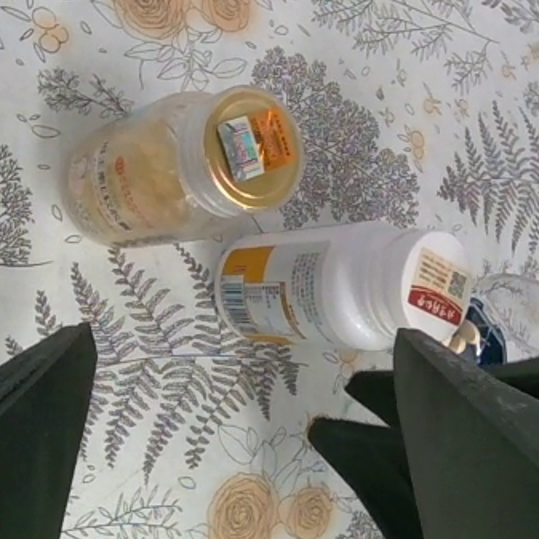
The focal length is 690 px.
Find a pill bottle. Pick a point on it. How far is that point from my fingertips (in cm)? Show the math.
Where the fingertips would meet: at (241, 343), depth: about 14.9 cm
Pill bottle: at (335, 285), depth: about 24.5 cm
Ahead = object depth - fingertip depth = 24.5 - 14.9 = 9.6 cm
Right of the fingertips: about 3.2 cm
Down from the fingertips: about -0.9 cm
Straight-line distance = sqrt(ahead^2 + right^2 + down^2) = sqrt(9.6^2 + 3.2^2 + (-0.9)^2) = 10.2 cm
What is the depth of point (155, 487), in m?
0.290
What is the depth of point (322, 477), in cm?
34.4
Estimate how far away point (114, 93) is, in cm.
28.8
